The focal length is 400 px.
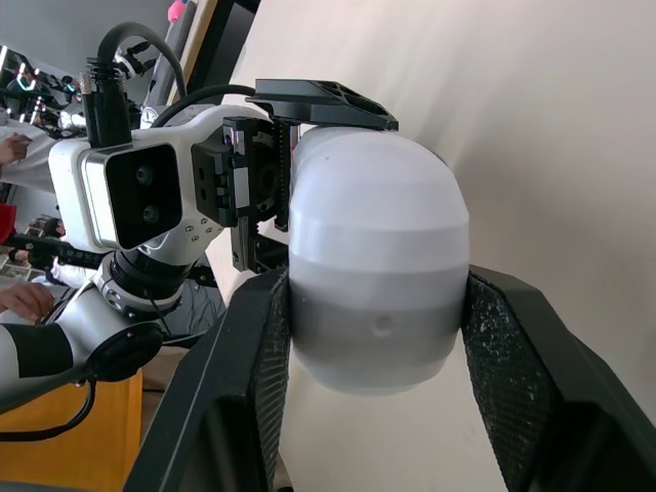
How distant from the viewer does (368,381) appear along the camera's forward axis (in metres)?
0.090

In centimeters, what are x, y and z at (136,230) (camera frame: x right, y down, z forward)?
(-8.1, -0.6, 16.5)

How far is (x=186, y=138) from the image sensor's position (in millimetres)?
181

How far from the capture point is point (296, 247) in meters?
0.089

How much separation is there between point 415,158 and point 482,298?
3.5cm

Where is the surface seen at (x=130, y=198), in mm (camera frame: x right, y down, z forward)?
(-80, -19, 160)

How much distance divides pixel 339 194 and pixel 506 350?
1.71 inches

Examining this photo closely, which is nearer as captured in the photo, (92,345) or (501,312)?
(501,312)

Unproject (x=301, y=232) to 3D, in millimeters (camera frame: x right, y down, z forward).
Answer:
(-6, -3, 87)

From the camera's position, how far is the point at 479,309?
0.273 ft

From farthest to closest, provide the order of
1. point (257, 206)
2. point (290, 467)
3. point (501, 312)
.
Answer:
point (290, 467) > point (257, 206) > point (501, 312)

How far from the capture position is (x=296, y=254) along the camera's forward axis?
8.8 centimetres

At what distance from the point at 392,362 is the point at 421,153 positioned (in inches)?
1.93

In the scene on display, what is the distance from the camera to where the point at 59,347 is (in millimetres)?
313

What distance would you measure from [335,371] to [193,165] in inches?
5.27

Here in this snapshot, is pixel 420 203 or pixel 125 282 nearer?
pixel 420 203

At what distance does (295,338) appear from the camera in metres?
0.093

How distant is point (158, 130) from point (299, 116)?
0.229 ft

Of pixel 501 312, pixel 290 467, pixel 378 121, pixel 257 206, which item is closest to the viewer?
pixel 501 312

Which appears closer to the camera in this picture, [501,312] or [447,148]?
[501,312]

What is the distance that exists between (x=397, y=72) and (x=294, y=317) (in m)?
0.241

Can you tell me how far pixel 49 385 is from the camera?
31.2cm

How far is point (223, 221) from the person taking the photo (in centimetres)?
17.6
